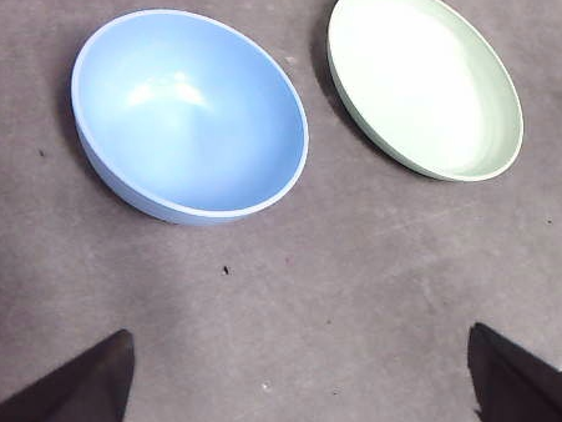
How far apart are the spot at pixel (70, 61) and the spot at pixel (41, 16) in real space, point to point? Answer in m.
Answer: Approximately 0.035m.
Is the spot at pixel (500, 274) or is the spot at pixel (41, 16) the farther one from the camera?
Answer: The spot at pixel (500, 274).
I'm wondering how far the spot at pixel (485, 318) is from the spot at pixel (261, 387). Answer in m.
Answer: Approximately 0.193m.
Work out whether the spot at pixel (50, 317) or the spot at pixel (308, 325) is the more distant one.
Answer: The spot at pixel (308, 325).
